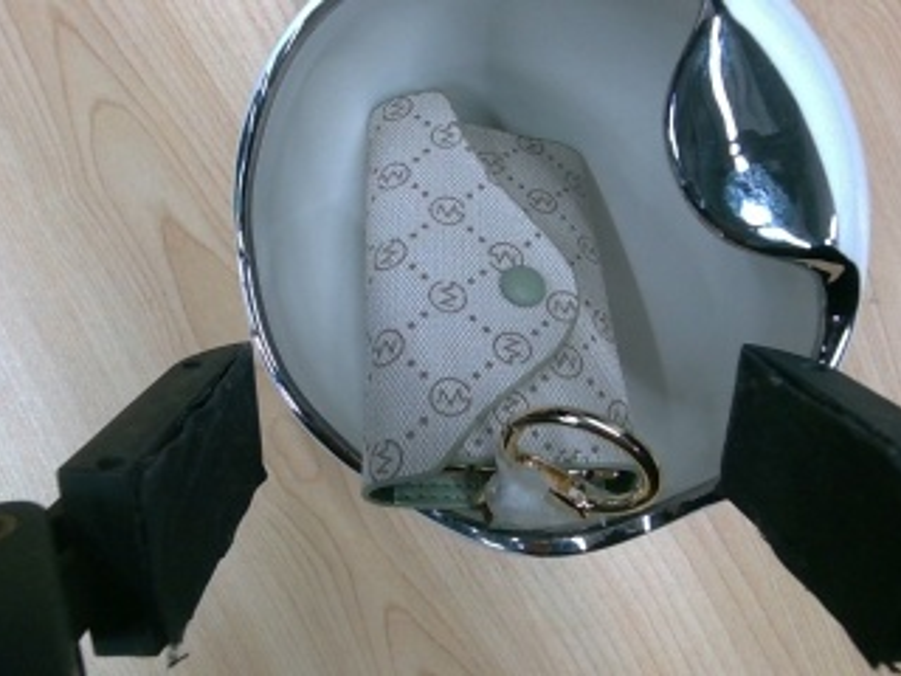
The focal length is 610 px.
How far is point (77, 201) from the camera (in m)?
0.197
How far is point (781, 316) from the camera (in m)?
0.117
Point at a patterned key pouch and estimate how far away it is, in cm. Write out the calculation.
Location: (491, 333)
Endpoints: (368, 310), (608, 312)
Apparent size = sqrt((608 - 368)^2 + (312 - 310)^2) = 240 px
Real size: about 5.5 cm
Depth = focal length * real size / apparent size = 610 * 5.5 / 240 = 14.0 cm
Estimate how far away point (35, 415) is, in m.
0.200
